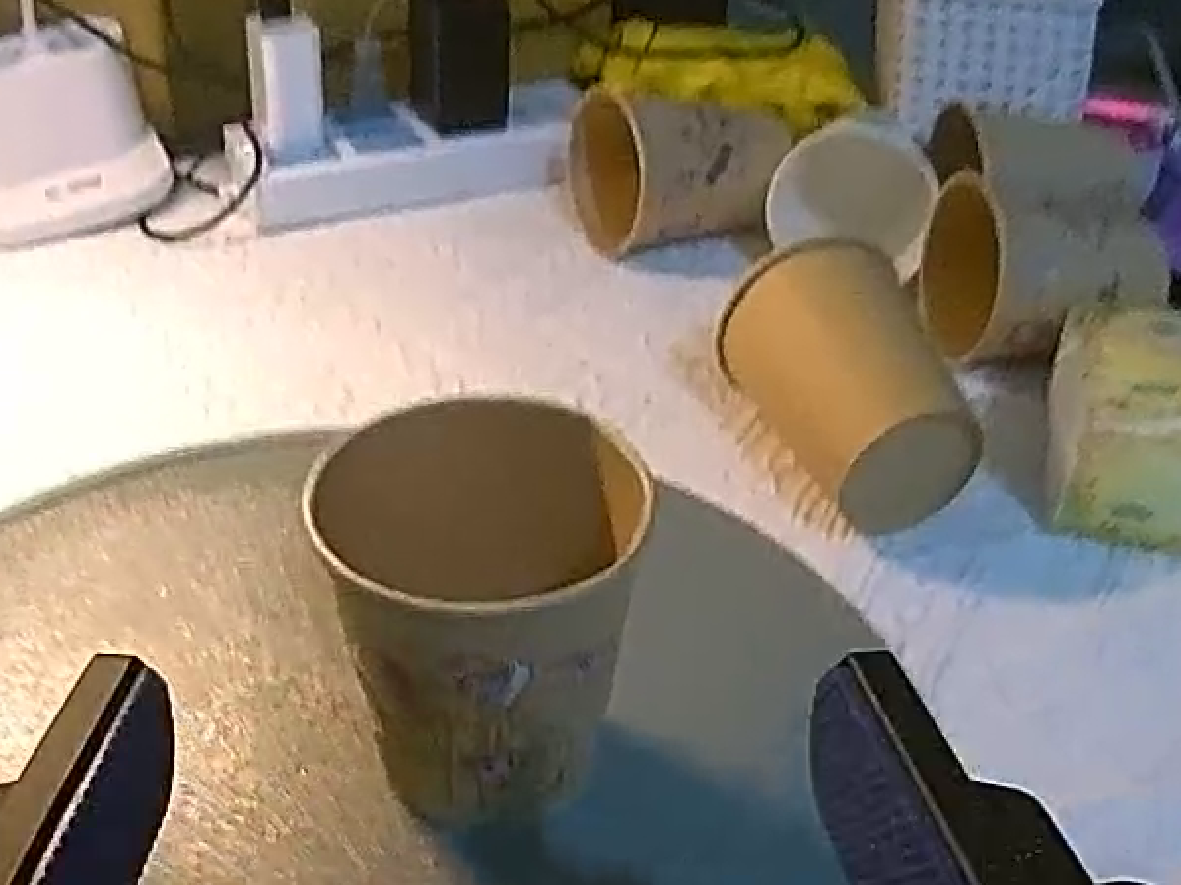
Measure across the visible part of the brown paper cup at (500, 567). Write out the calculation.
True span ~ 9.4 cm
Edges: (444, 400), (573, 785)
Span in pixels = sqrt((573 - 444)**2 + (785 - 400)**2) = 406 px
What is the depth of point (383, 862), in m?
0.265
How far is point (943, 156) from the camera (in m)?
0.511
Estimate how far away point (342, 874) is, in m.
0.262
